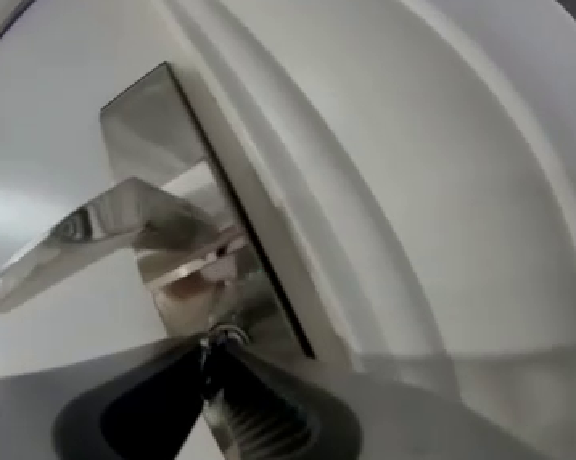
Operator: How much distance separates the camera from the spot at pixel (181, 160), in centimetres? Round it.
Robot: around 13 cm
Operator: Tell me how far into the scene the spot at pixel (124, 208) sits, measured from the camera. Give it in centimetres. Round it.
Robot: around 7 cm
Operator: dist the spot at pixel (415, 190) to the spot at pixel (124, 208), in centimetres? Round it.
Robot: around 10 cm
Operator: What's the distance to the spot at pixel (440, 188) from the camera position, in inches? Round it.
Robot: around 3 in
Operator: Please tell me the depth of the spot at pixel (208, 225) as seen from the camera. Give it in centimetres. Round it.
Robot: around 12 cm
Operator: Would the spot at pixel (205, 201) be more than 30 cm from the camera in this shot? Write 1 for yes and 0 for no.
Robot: 0
